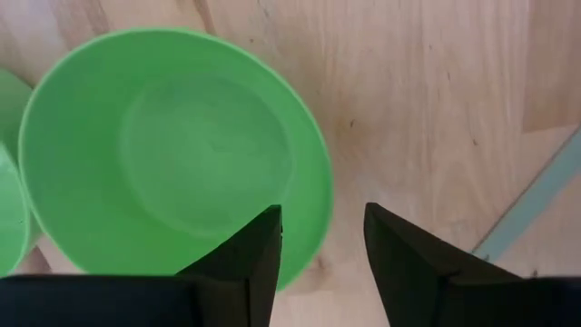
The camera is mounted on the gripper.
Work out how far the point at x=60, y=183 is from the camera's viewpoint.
Approx. 11.9 cm.
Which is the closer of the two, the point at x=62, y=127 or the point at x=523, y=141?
The point at x=62, y=127.
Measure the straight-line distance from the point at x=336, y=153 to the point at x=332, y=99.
Approx. 2.6 cm.
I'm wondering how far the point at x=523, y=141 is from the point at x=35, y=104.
Approx. 20.7 cm.
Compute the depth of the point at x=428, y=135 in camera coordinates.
Approx. 14.4 cm.
